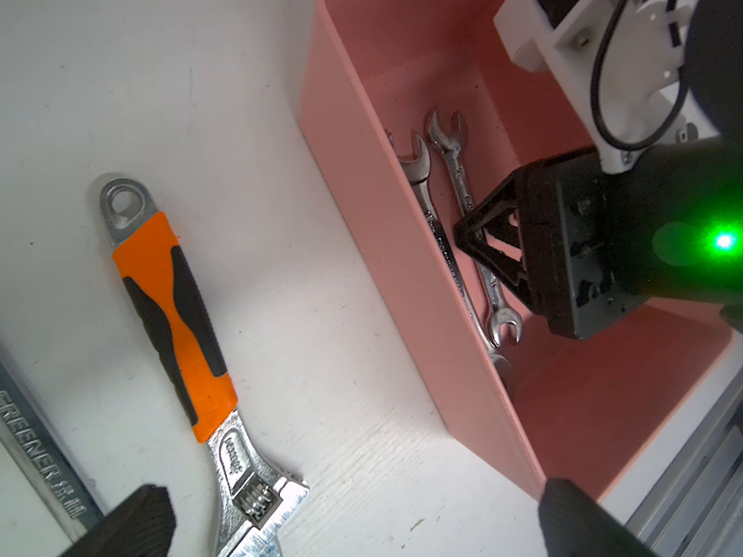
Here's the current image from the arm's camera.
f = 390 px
Should the end effector go left or right so it's aligned with the big wrench @ (263, 495)?
left
